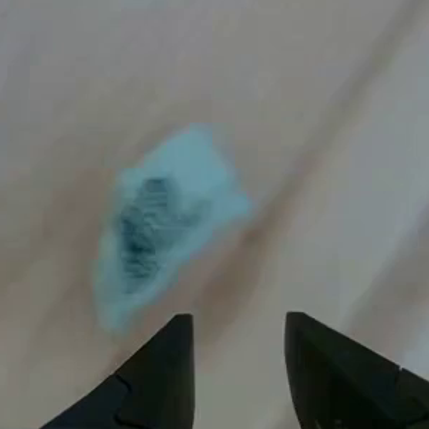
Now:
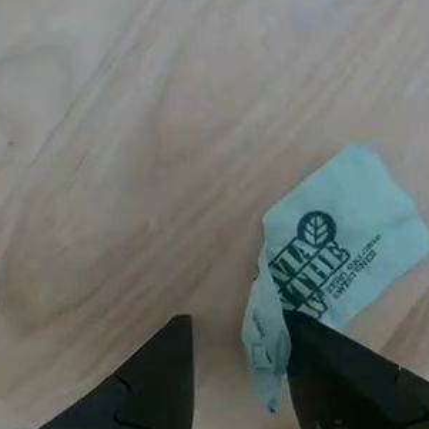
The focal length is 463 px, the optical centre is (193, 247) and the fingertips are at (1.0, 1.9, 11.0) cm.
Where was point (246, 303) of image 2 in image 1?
[95, 254]
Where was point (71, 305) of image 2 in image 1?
out of view
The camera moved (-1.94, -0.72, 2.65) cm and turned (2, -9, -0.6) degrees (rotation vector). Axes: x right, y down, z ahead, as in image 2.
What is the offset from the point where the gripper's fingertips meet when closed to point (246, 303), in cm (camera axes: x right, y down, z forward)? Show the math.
Same point in image 1: (95, 254)
Lens distortion: small
Corrected for the turn = (95, 254) rotated by (-2, 9, 0.6) degrees = (169, 269)
Disparity in x = 169 - 246 = -77 px
Pixels from centre = 169 - 193 = -24 px
Depth = (focal length * move right - pixels from centre * move ahead) / disparity = (463 * (-1.94) - (-24) * 2.65) / (-77) = (-898.22 - (-63.6)) / (-77) = -834.62 / (-77) = 10.8 cm
Right of the camera = (x - centre x) * depth / focal length = (246 - 193) * 10.8 / 463 = 1.2 cm
Down from the camera = (y - centre y) * depth / focal length = (303 - 247) * 10.8 / 463 = 1.3 cm
Offset = (right, down, depth) - fingertips = (1.2, 1.3, 10.8) - (1.0, 1.9, 11.0) = (0.2, -0.6, -0.2) cm
Between the fingers? yes
